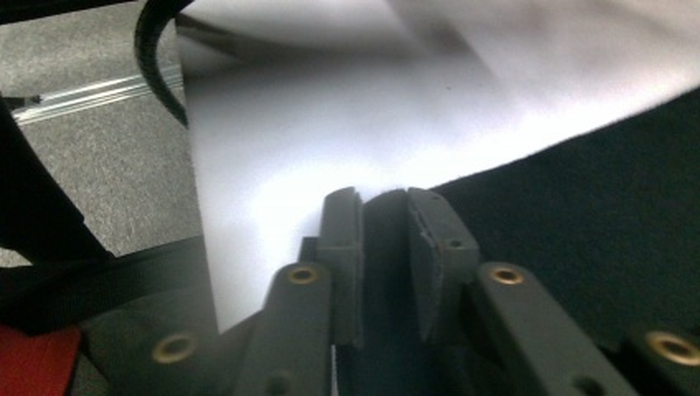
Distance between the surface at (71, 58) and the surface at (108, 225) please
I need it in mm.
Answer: 643 mm
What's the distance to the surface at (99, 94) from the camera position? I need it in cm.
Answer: 105.2 cm
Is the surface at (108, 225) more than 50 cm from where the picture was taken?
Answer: yes
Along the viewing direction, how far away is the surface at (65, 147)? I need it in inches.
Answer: 37.5 in
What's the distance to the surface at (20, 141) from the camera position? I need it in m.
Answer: 0.217 m
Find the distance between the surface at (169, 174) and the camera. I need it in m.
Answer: 0.930 m
